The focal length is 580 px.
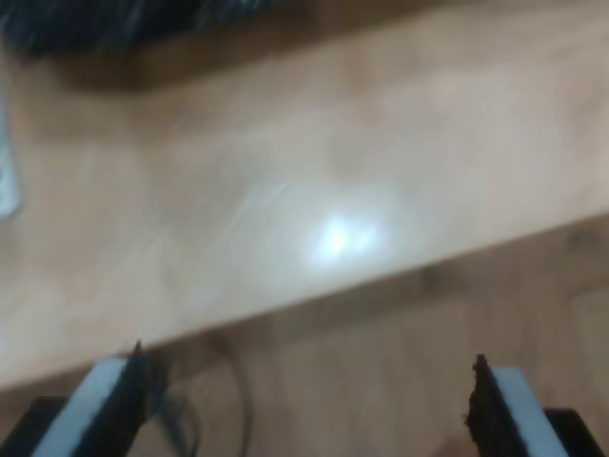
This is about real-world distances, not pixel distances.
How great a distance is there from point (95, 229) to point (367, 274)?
0.616 ft

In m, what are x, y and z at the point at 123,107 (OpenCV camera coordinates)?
(-0.130, -0.082, 0.401)

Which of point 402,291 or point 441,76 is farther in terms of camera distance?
point 402,291

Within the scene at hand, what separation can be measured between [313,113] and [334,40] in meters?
0.054

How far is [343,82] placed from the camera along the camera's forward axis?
40.8 cm

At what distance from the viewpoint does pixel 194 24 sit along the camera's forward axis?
0.383m

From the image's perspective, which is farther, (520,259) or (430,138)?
(520,259)

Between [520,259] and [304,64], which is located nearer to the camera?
[304,64]

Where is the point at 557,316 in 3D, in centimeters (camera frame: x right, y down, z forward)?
(49.3, 18.1, 117.3)

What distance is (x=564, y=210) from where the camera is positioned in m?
0.405

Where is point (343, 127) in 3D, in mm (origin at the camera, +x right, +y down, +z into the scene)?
(23, -69, 406)

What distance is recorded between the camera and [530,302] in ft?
3.849

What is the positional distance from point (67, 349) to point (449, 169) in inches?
11.40

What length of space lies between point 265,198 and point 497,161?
0.536ft

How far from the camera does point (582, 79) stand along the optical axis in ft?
1.361

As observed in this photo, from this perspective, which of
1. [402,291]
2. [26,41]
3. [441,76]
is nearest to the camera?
[26,41]

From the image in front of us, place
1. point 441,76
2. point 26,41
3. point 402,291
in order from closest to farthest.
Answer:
point 26,41, point 441,76, point 402,291

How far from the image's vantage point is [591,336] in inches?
46.13

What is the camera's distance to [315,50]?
40.9cm

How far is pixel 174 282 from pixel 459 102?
0.234 m

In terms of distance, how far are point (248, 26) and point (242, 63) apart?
26 mm

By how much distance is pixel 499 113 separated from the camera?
410mm

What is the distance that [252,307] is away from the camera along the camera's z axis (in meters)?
0.399
